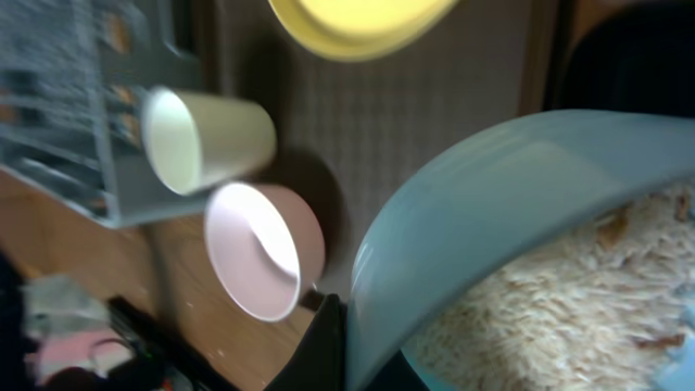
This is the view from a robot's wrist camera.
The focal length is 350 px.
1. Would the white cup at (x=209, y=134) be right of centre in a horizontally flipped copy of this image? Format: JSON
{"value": "yes"}
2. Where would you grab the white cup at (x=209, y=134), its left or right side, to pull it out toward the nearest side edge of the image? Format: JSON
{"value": "left"}
